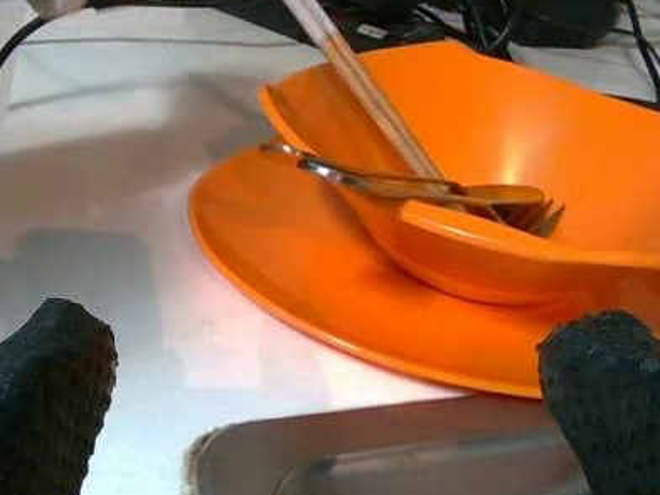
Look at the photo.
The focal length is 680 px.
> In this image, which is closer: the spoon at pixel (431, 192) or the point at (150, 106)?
the spoon at pixel (431, 192)
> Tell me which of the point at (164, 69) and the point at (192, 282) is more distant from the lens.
the point at (164, 69)
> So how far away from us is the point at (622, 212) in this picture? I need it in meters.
0.300 meters
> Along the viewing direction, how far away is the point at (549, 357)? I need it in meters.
0.100 meters
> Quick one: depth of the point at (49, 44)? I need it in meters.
0.484 meters
